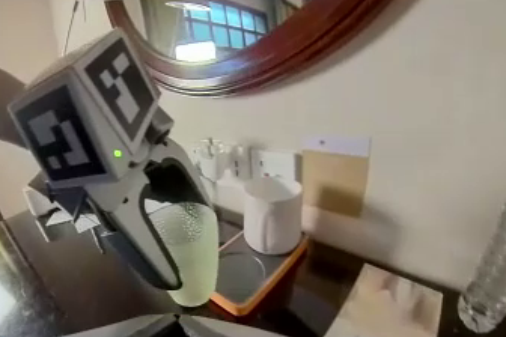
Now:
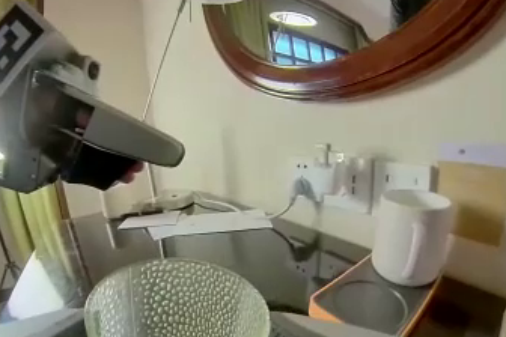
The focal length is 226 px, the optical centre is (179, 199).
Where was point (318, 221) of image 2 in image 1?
[216, 197]
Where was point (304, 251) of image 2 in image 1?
hidden
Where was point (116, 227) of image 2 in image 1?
[45, 224]
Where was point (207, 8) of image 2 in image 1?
[107, 2]
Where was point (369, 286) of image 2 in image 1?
[240, 256]
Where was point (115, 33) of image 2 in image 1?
[20, 16]
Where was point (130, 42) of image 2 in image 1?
[37, 24]
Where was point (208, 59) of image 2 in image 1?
hidden
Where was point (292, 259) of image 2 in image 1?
hidden
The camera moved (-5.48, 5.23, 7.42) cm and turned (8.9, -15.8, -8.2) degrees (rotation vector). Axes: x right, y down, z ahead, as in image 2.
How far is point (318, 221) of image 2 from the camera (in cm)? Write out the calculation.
Same point in image 1: (216, 197)
Lens distortion: too large to triangulate
Depth by eye ≈ 41.1 cm
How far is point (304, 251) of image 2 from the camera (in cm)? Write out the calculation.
Same point in image 1: hidden, so can't triangulate
Depth by eye ≈ 33.9 cm
